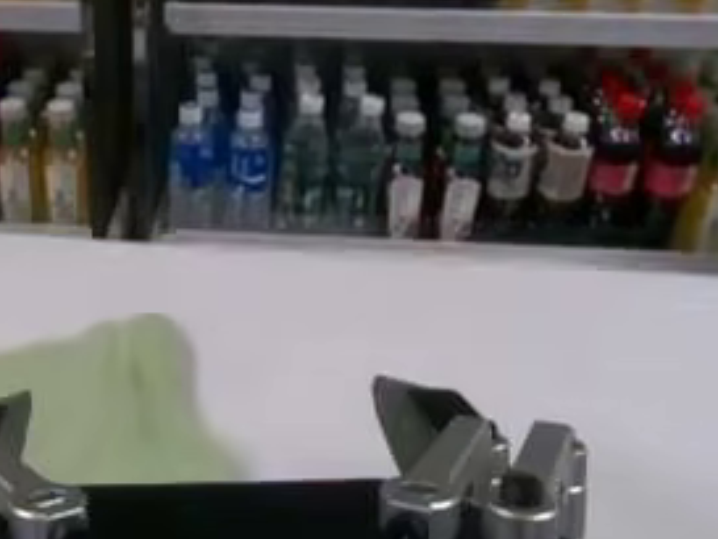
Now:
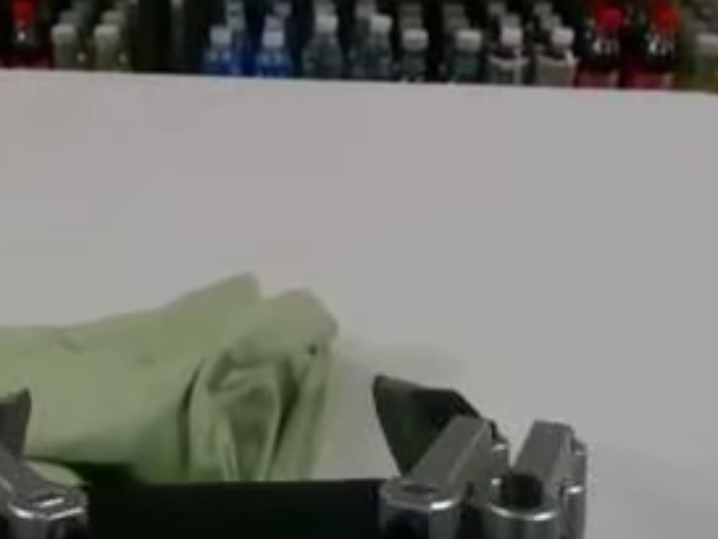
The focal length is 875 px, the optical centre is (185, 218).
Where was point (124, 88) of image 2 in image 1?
[60, 262]
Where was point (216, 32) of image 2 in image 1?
[186, 110]
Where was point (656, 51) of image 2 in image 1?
[678, 140]
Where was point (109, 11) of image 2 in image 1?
[64, 83]
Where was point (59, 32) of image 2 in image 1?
[6, 107]
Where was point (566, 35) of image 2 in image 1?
[580, 122]
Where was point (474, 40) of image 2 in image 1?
[477, 125]
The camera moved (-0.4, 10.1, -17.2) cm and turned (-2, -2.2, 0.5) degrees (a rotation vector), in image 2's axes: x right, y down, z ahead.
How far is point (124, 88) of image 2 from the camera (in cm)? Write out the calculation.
In image 1: (60, 262)
Lens distortion: small
Corrected for the turn = (60, 262) rotated by (2, 2.2, -0.5) degrees = (94, 232)
Shift in y = 232 − 88 = 144 px
Pixels from centre = 232 − 218 = 14 px
Depth = (focal length × move down − pixels from centre × move ahead) ÷ shift = (875 × 10.1 − 14 × (-17.2)) ÷ 144 = (8837.5 − (-240.8)) ÷ 144 = 9078.3 ÷ 144 = 63.0 cm
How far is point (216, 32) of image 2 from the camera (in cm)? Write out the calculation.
In image 1: (186, 110)
Lens distortion: small
Corrected for the turn = (186, 110) rotated by (2, 2.2, -0.5) degrees = (219, 79)
Shift in y = 79 − 32 = 47 px
Pixels from centre = 79 − 218 = -139 px
Depth = (focal length × move down − pixels from centre × move ahead) ÷ shift = (875 × 10.1 − (-139) × (-17.2)) ÷ 47 = (8837.5 − 2390.8) ÷ 47 = 6446.7 ÷ 47 = 137.2 cm
